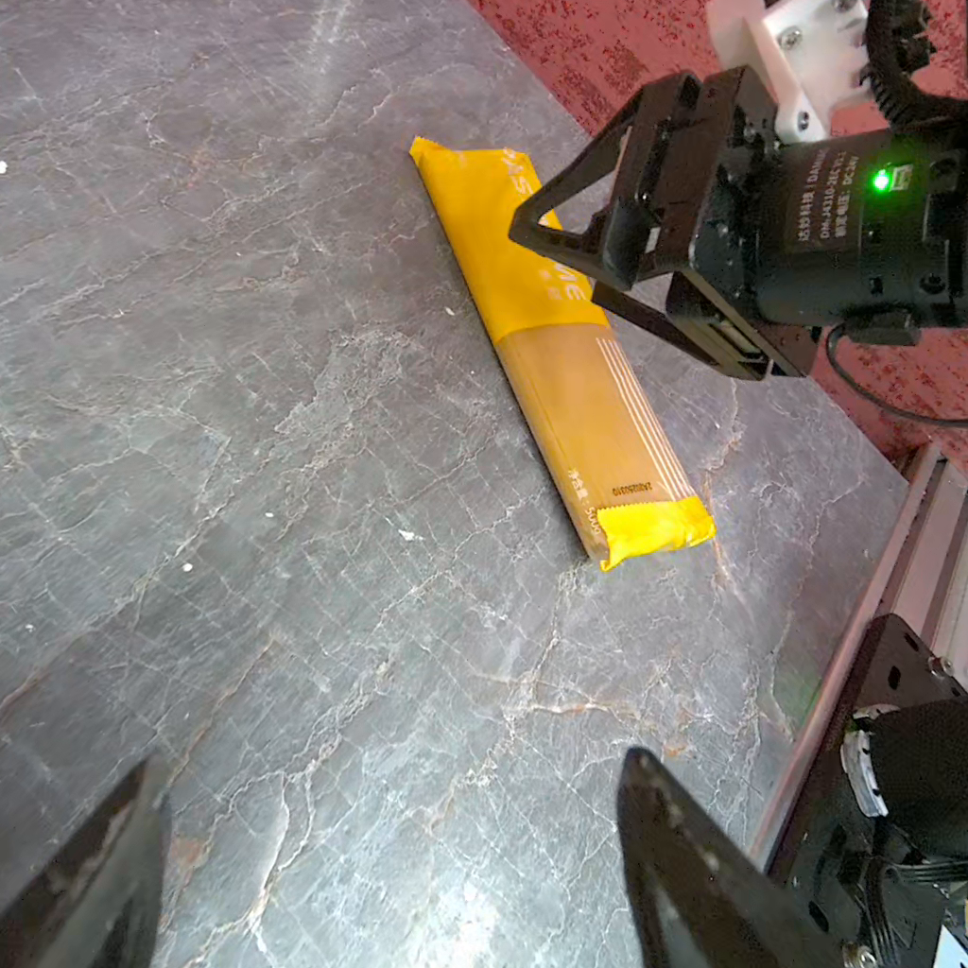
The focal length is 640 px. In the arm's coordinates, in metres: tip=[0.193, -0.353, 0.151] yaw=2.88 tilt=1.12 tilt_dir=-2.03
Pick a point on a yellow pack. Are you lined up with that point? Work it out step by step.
Yellow pack: pixel (618, 473)
Spot straight below the gripper: (217, 855)
Offset right in the image: about 0.174 m
Offset up in the image: about 0.154 m
Image right, in the arm's axes = (cos(yaw), sin(yaw)) = (cos(2.88), sin(2.88)) = (-0.966, 0.259)
Image up, in the arm's axes = (-sin(yaw), cos(yaw)) = (-0.259, -0.966)
Move = offset right * image right + offset up * image up = 0.174 * (-0.966, 0.259) + 0.154 * (-0.259, -0.966) = (-0.208, -0.104) m
Goal = tip + move = (0.193, -0.353) + (-0.208, -0.104) = (-0.015, -0.457) m
Length of the move = sqrt((-0.208)^2 + (-0.104)^2) = 0.233 m
Lined up (within 0.02 m)? 0.233 >= 0.02, so no
